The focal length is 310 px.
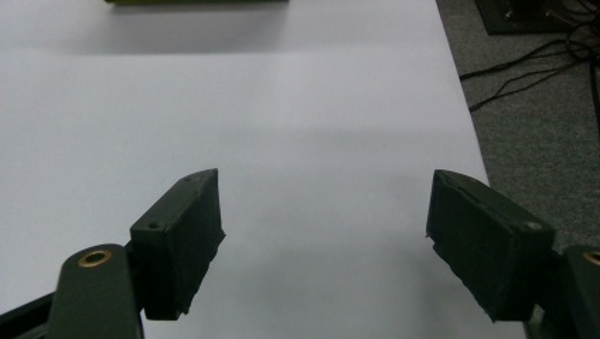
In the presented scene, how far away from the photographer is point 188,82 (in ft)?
0.59

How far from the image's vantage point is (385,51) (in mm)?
176

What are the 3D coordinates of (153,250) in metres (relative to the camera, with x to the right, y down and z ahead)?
(-0.032, 0.018, 0.066)

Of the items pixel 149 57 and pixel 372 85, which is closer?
pixel 372 85

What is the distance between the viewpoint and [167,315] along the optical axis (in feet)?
0.23

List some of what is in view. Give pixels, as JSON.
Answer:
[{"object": "green box", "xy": [198, 2]}]

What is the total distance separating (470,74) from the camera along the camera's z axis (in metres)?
1.09

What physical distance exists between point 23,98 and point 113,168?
0.309ft

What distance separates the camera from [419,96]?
0.513 feet

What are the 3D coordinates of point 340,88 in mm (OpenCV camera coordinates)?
(22, -43, 165)

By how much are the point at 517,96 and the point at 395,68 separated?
1.09m

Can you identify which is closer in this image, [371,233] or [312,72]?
[371,233]

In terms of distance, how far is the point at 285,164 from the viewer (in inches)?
5.64

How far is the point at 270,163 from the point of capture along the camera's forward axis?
14.4 centimetres

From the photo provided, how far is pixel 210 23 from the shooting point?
0.21 m

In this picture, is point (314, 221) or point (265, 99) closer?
point (314, 221)

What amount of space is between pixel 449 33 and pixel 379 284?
4.472 feet

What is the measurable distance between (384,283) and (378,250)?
0.039ft
